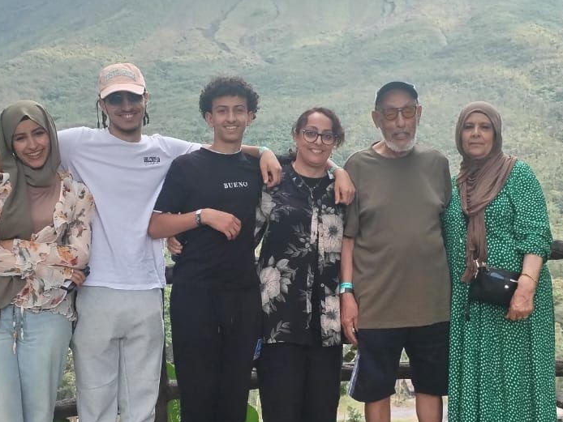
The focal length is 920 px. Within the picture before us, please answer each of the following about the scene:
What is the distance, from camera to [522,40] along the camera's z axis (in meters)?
78.1

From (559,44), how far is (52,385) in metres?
74.8

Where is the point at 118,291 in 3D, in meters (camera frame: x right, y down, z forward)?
(-0.54, 0.27, 3.05)

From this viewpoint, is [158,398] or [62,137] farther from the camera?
[158,398]

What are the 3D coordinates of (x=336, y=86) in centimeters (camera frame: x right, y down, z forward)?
(472, -1070, 7938)

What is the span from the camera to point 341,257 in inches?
130

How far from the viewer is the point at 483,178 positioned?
324cm

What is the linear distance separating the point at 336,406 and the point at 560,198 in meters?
39.6

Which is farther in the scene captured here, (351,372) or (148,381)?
(351,372)

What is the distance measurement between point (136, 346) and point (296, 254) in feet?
2.08

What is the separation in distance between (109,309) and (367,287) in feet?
2.95

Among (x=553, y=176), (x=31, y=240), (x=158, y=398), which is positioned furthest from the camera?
(x=553, y=176)

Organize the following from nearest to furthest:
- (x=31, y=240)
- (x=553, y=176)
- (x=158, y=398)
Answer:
1. (x=31, y=240)
2. (x=158, y=398)
3. (x=553, y=176)

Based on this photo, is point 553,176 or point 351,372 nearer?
point 351,372

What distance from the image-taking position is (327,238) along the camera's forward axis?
10.7 feet

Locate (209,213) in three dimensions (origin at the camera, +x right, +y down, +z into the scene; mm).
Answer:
(-235, 9, 3026)

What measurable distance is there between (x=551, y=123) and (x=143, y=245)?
182 feet

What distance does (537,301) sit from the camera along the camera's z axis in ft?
10.7

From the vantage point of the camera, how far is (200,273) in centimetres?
315

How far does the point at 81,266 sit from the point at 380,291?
1.03 metres

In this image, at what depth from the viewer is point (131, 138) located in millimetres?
3124

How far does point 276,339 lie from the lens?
323 centimetres

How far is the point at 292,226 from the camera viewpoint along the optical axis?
10.6ft
